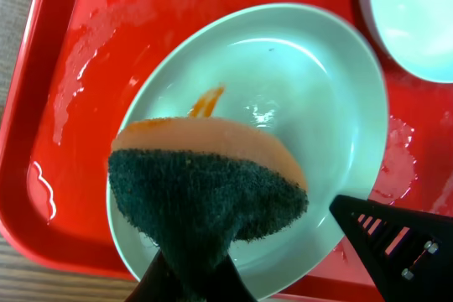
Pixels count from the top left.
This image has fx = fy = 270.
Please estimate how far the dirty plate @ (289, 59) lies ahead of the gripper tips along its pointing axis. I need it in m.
about 0.099 metres
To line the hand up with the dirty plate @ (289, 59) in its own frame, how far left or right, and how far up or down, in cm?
right 5.7 centimetres, up 5.0 centimetres
